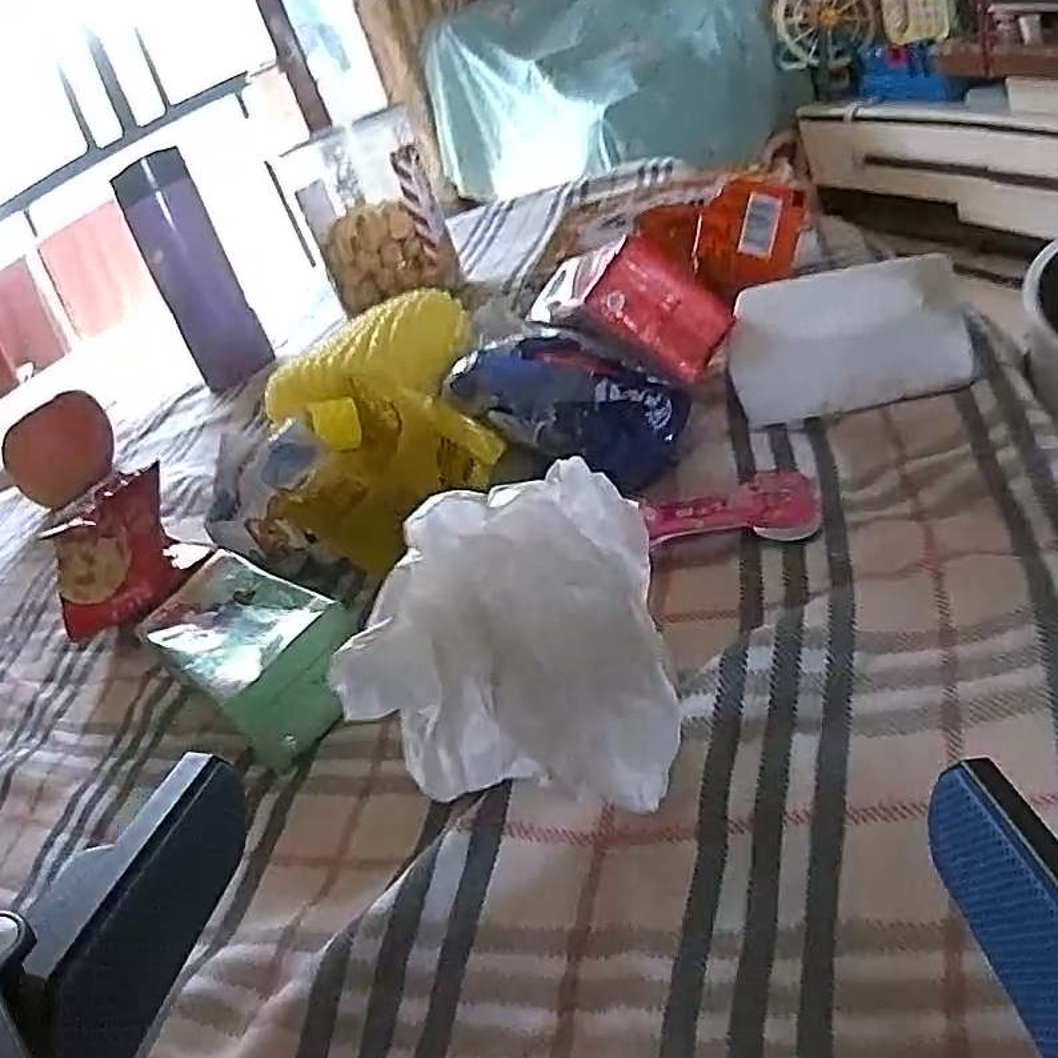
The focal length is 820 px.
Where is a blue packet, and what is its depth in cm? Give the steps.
Pixel: (553, 395)
Opposite edges: (470, 354), (678, 453)
Span in pixels = √((678 - 470)² + (453 - 354)²) = 230 px
Actual span ≈ 7.9 cm
Distance from the camera = focal length × actual span / span in pixels = 820 × 7.9 / 230 = 28.2 cm
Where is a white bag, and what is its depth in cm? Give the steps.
Pixel: (509, 641)
Opposite edges: (334, 688), (653, 627)
Span in pixels = √((653 - 334)² + (688 - 627)²) = 325 px
Actual span ≈ 7.1 cm
Distance from the camera = focal length × actual span / span in pixels = 820 × 7.1 / 325 = 17.9 cm
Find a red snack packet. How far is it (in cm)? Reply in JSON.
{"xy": [628, 292], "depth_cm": 25.9}
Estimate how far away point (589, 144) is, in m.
1.714
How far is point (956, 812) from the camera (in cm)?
9.6
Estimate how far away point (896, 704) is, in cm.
16.9
